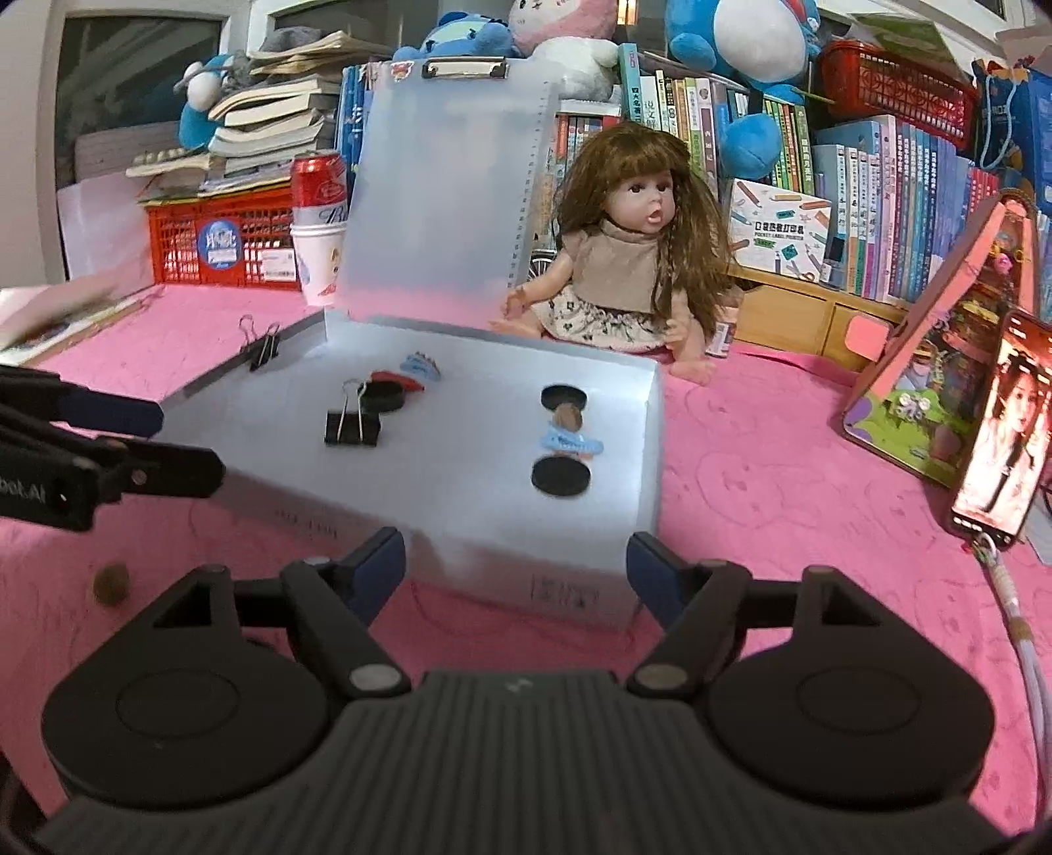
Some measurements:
[INFO] camera-to-pink cloth distance (inches): 11.3
[INFO] nearer to lens (the black disc at x=557, y=476 / the small brown ball at x=118, y=583): small brown ball
[INFO] true width of the black disc at x=557, y=476 (inches): 1.3
